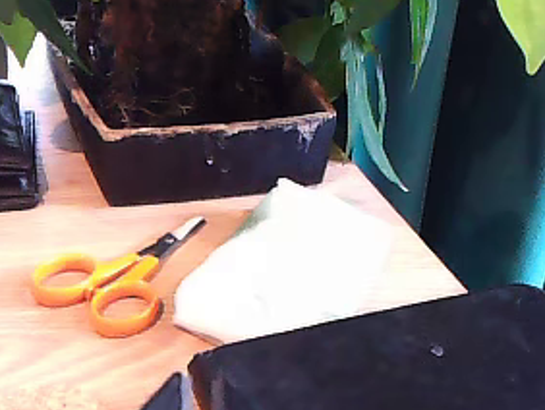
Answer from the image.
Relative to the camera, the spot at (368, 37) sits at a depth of 48.4 cm.
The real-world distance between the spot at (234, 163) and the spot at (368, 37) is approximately 11.5 cm.
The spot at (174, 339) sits 33.2 cm from the camera.
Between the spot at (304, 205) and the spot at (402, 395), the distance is 12.4 cm.
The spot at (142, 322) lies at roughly 33.3 cm from the camera.
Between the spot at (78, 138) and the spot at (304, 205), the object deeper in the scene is the spot at (78, 138).
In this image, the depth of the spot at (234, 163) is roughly 42.7 cm.
